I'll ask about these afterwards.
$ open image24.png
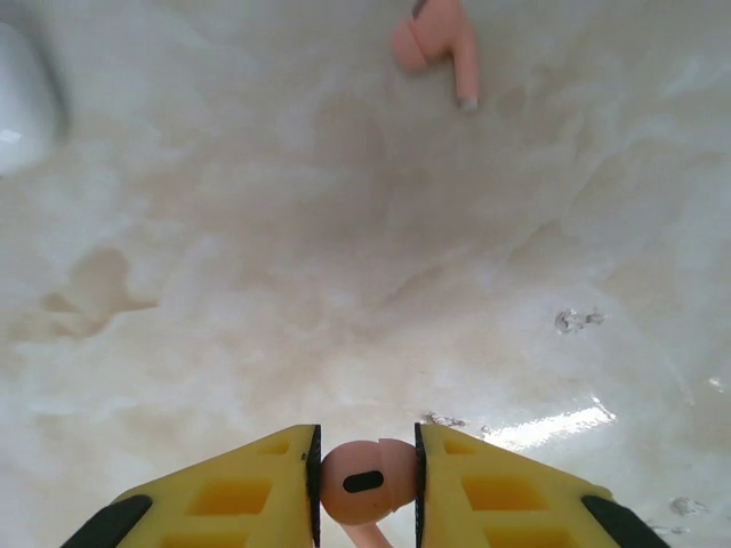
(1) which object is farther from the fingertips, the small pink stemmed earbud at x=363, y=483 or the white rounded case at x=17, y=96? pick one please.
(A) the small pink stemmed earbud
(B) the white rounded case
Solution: B
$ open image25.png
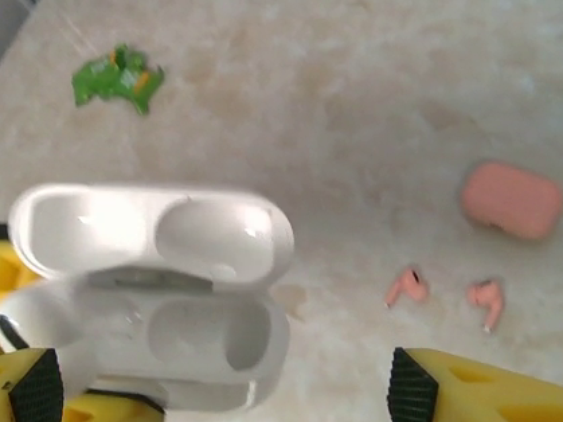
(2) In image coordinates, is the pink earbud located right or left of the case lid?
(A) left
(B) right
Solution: B
